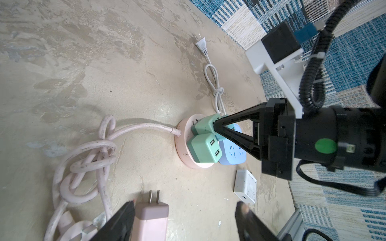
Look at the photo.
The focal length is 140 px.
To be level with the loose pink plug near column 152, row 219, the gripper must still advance 3.8 cm.
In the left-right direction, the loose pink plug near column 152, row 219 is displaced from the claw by 4.0 cm left.
